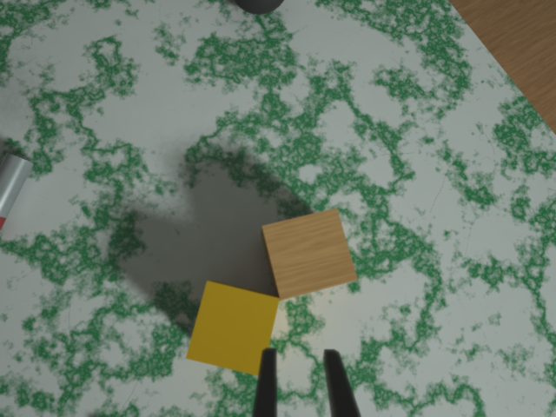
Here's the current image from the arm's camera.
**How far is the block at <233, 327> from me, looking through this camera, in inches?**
Its depth is about 6.8 in.

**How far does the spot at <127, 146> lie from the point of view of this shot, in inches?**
8.9 in.

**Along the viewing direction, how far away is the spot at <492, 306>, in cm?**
The depth is 22.1 cm.

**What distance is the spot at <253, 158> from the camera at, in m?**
Maybe 0.230 m.

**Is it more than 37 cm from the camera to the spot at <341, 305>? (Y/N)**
N

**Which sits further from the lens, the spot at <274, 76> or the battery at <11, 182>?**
The spot at <274, 76> lies farther out.

